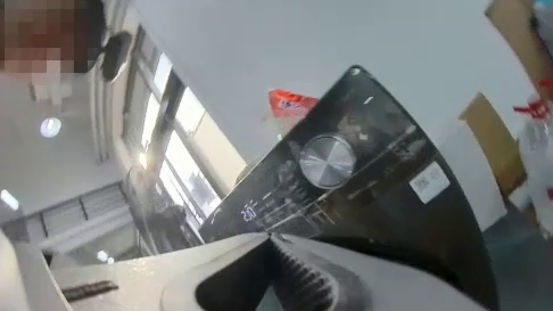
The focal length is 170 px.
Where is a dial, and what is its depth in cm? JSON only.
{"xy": [327, 161], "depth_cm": 19.9}
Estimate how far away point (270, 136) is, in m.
1.148
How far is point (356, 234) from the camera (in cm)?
19.9
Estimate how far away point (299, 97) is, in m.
0.633
